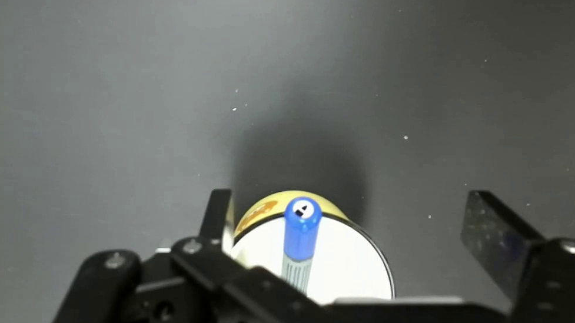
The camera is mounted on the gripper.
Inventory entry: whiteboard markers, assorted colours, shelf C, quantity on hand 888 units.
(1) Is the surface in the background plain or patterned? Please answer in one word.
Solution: Plain
(2) What is the depth value of point (235, 12)? Measure in centimetres. Return JSON.
Solution: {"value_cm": 29.6}
(3) Range to the blue cap seen at (302, 233)? Measure in centimetres. Return JSON.
Solution: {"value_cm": 20.4}
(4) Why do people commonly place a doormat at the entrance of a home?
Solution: A doormat allows people to wipe dirt and moisture from their shoes before entering.
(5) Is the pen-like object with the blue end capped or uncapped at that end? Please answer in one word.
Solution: Capped
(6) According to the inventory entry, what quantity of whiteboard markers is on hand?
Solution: 888 units
(7) From this vantage point, how far off is point (491, 145)? Measure in centimetres. Return JSON.
Solution: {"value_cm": 31.5}
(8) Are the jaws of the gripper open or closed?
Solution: The gripper is open.
